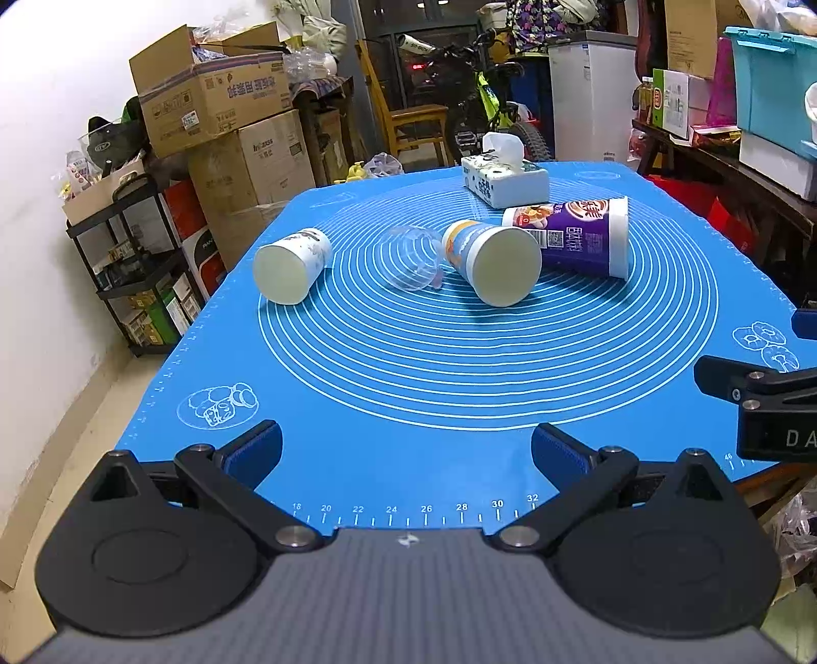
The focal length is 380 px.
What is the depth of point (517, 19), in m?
1.530
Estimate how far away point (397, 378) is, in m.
0.280
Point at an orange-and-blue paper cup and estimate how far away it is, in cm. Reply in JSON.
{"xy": [493, 262], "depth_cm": 30.1}
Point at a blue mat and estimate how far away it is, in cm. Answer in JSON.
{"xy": [409, 388], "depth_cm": 27.0}
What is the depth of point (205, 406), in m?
0.283
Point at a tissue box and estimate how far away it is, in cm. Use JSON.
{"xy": [504, 176], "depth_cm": 47.2}
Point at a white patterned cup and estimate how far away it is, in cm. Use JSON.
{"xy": [292, 266], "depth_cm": 35.9}
